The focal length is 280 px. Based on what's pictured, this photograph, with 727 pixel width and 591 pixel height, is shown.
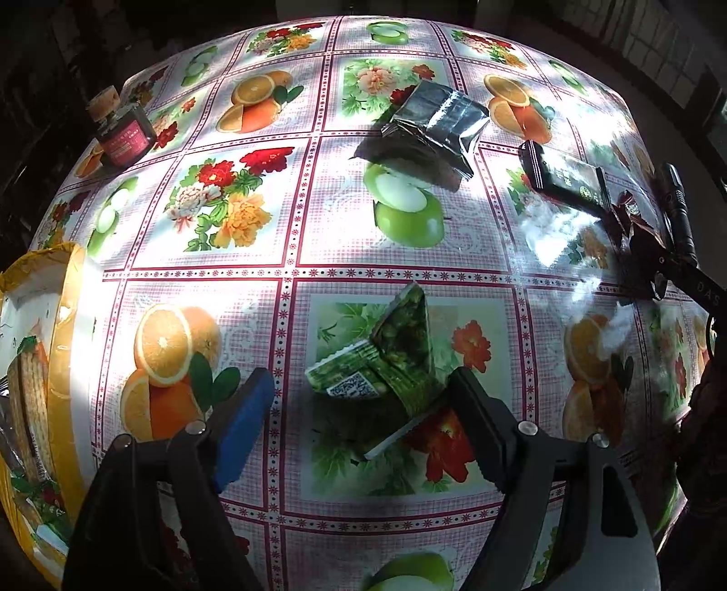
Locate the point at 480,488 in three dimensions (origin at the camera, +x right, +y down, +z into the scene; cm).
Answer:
(5.6, 8.9, 10.0)

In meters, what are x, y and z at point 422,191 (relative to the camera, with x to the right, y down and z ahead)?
(0.038, -0.067, 0.161)

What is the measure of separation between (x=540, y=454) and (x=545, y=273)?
119 mm

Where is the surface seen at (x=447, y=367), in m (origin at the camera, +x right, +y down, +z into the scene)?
(0.040, 0.031, 0.122)

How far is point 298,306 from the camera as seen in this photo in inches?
5.23

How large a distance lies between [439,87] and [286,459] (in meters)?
0.267

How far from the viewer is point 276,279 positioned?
0.453 feet

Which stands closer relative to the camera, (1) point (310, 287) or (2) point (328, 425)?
(2) point (328, 425)

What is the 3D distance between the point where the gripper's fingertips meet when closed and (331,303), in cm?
3.6

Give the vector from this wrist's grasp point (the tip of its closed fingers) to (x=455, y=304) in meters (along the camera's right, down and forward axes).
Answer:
(0.047, -0.032, 0.003)

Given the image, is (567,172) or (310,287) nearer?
(310,287)

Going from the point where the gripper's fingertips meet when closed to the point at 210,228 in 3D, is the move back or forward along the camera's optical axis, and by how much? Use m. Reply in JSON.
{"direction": "forward", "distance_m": 0.021}

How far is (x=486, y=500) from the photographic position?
98mm

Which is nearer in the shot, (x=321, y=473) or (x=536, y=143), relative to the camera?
(x=321, y=473)

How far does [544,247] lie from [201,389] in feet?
0.699

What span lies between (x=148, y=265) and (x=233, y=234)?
65mm

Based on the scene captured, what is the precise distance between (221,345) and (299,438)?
0.059 meters

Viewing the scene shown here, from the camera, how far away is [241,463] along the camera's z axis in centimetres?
7.2

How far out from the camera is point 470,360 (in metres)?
0.123

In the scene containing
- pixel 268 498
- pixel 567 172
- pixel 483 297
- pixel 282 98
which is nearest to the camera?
pixel 268 498

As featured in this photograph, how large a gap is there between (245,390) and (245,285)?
6.3 cm

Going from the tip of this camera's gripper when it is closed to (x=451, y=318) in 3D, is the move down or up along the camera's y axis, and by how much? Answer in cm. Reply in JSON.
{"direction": "up", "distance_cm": 2.6}

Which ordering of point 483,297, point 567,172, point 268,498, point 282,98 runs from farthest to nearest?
point 282,98
point 567,172
point 483,297
point 268,498

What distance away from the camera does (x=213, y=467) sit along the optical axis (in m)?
0.059

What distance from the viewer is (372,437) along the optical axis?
0.111 m

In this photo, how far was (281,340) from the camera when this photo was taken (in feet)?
0.415

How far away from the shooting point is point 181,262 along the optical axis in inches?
5.64
